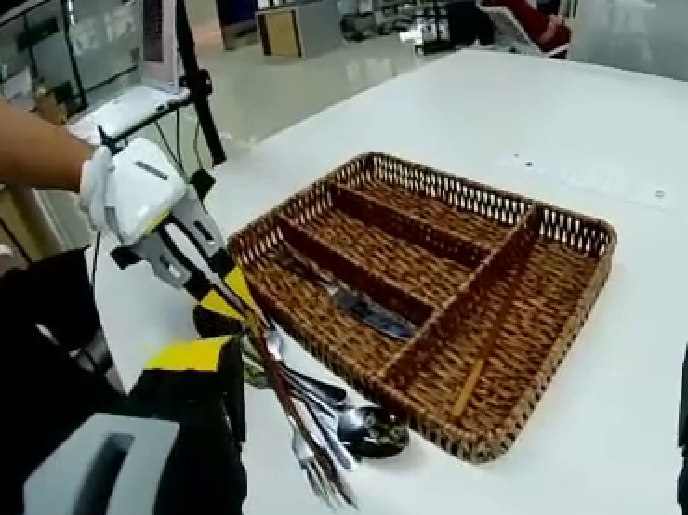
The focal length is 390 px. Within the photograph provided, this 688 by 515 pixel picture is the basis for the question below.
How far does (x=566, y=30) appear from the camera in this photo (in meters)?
1.591

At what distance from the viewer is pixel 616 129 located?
0.526 m

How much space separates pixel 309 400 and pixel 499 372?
0.160 metres

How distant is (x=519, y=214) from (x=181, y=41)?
0.793 m

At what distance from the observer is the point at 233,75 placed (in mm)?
4888

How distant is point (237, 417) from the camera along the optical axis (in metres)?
0.096

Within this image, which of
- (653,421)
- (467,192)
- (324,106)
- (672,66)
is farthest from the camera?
(324,106)

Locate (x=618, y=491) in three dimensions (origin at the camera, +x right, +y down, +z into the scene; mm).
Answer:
(168, 182, 193)

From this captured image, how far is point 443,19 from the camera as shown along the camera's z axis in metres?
4.382

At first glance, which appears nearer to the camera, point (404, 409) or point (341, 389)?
point (404, 409)

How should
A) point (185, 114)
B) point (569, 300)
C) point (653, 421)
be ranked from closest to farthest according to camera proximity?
point (653, 421)
point (569, 300)
point (185, 114)

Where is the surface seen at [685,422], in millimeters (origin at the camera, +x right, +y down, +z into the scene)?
(78, 49, 65)

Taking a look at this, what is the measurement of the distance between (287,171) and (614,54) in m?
0.961

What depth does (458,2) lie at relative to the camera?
3.792 meters

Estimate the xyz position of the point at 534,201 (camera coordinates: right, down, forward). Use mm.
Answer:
(196, -55, 370)

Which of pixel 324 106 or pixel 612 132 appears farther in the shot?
pixel 324 106

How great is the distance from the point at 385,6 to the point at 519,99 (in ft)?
17.942

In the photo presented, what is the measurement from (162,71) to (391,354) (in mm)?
711

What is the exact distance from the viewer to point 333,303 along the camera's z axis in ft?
1.327

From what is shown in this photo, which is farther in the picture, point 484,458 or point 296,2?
point 296,2

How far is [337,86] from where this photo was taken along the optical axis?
3.525 m

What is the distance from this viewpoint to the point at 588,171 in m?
0.462

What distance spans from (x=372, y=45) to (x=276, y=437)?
530.0 cm
